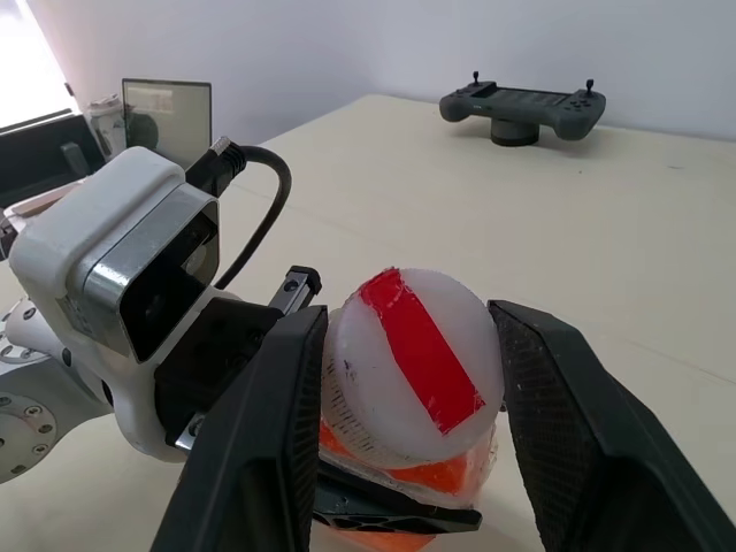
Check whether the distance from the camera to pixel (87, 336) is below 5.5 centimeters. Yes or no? No
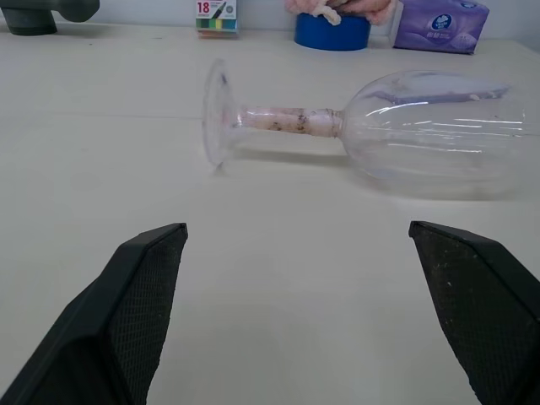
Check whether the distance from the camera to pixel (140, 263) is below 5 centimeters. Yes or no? No
